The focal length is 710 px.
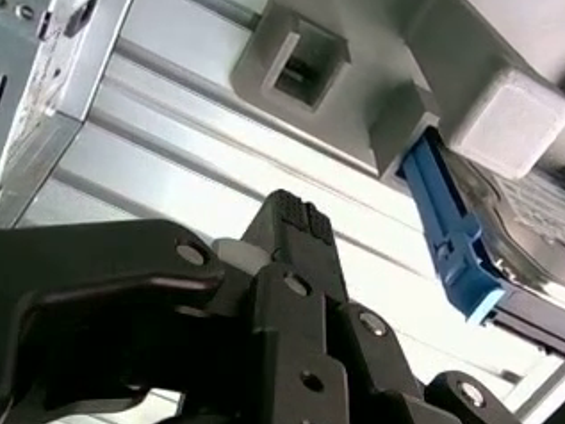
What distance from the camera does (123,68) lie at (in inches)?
13.97

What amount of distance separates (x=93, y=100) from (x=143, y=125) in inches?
1.10

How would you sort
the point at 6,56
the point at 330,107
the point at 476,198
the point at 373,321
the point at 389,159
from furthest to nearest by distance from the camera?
the point at 330,107 → the point at 389,159 → the point at 476,198 → the point at 6,56 → the point at 373,321

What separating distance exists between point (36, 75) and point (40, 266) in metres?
0.11

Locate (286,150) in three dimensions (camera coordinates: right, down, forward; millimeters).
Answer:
(2, -31, 375)

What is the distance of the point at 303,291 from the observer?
4.89 inches

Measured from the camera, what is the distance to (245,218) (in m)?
0.39

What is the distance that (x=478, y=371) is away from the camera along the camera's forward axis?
1.452ft

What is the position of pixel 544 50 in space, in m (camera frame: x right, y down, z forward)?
(0.121, -0.074, 0.342)

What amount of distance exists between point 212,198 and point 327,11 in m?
0.12

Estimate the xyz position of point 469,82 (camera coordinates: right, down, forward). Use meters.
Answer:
(0.058, -0.040, 0.228)

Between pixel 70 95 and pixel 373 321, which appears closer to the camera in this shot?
pixel 373 321

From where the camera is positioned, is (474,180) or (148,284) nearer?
(148,284)

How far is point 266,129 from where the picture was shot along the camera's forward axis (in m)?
0.37

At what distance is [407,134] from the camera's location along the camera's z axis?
1.071 feet

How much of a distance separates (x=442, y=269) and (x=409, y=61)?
0.14 meters

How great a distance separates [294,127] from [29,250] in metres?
0.28

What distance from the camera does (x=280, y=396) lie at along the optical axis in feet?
0.28

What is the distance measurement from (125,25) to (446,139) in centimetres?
18.9

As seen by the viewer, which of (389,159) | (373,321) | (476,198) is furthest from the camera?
(389,159)

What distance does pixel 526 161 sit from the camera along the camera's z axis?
0.22 metres

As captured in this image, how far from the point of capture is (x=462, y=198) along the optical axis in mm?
273

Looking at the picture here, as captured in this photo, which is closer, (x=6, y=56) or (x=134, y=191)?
(x=6, y=56)
